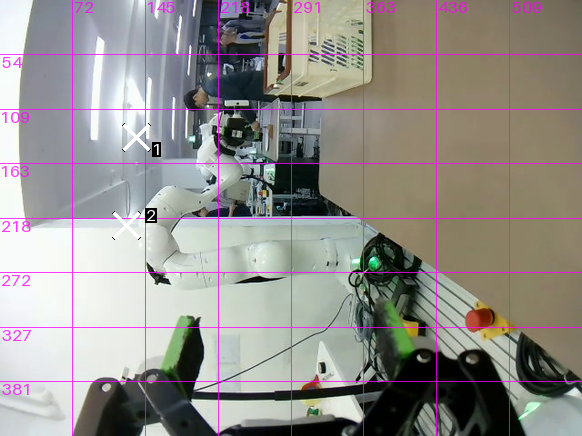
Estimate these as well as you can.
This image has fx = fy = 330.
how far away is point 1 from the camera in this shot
3.98 m
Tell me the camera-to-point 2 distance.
1.77 m
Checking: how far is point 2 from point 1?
2.73 m
